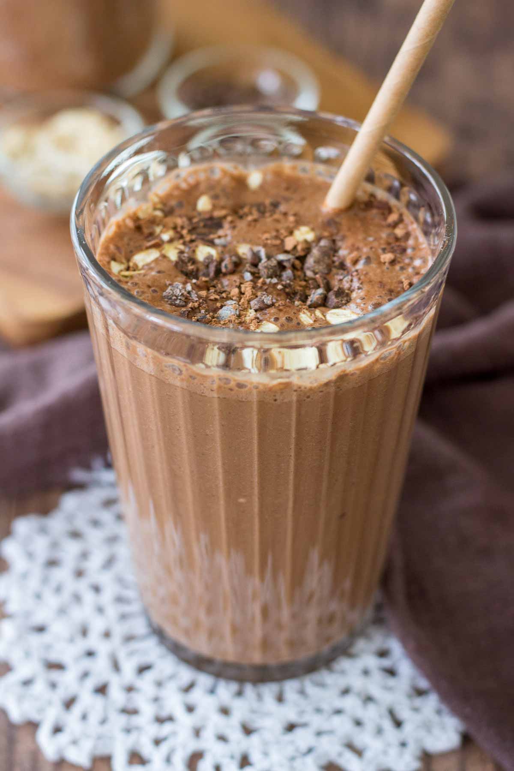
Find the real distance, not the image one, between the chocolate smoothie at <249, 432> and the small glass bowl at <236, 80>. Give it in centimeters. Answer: 26.5
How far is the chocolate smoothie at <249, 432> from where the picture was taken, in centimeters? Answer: 30.3
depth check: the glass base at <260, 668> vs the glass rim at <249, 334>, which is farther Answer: glass base
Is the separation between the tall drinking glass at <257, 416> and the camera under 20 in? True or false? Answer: True.
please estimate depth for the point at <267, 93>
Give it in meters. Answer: 0.524
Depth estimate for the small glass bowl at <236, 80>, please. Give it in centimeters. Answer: 53.5
